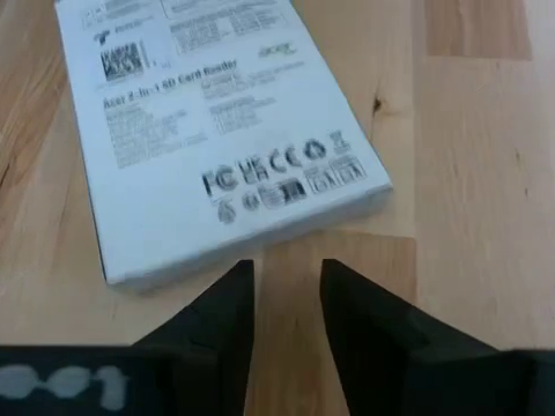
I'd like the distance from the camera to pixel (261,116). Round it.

5 inches

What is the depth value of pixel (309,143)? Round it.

5 inches

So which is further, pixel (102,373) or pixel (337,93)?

Pixel (337,93)

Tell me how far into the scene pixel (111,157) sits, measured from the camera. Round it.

5 inches

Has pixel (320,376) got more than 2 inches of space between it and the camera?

Yep

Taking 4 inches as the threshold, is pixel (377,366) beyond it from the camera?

Nope

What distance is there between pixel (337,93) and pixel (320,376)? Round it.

3 inches

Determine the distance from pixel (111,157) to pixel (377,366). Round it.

4 inches

